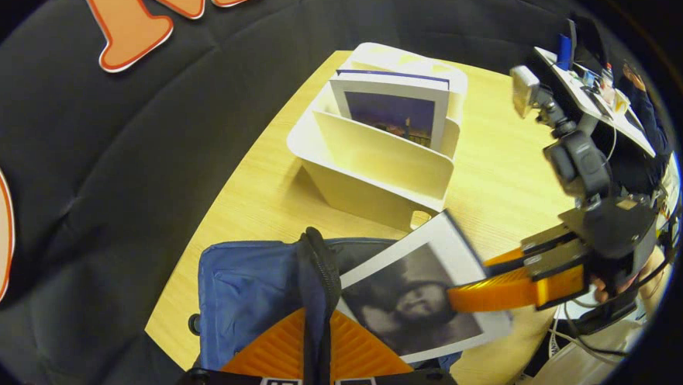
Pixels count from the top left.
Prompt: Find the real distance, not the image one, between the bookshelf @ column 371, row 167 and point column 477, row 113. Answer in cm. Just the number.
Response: 34.3

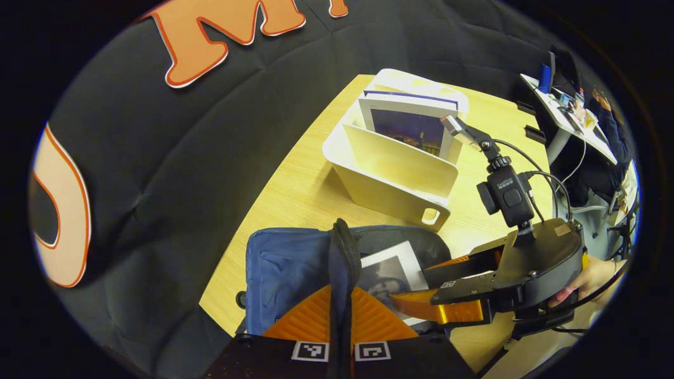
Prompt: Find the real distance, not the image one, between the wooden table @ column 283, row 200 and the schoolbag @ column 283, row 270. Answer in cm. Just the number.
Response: 20.6

